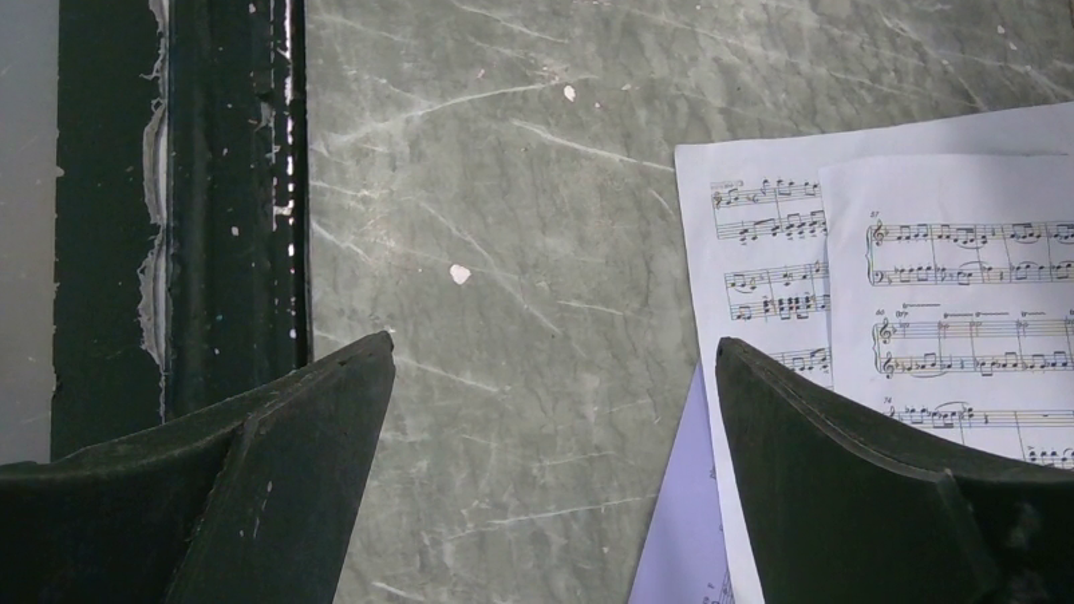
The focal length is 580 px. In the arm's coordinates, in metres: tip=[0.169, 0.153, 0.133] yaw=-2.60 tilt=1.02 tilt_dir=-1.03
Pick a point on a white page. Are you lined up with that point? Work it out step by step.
White page: at (730, 168)
Where the gripper would land if it went straight down: (562, 359)
Error right in the image ~ 0.083 m
Error up in the image ~ 0.094 m
Image right, in the arm's axes = (cos(yaw), sin(yaw)) = (cos(-2.60), sin(-2.60)) = (-0.857, -0.516)
Image up, in the arm's axes = (-sin(yaw), cos(yaw)) = (0.516, -0.857)
Move = error right * image right + error up * image up = 0.083 * (-0.857, -0.516) + 0.094 * (0.516, -0.857) = (-0.023, -0.123) m
Target = tip + move = (0.169, 0.153) + (-0.023, -0.123) = (0.146, 0.030) m
Length of the move = sqrt((-0.023)**2 + (-0.123)**2) = 0.125 m
Lined up (within 0.02 m)? 0.125 >= 0.02, so no
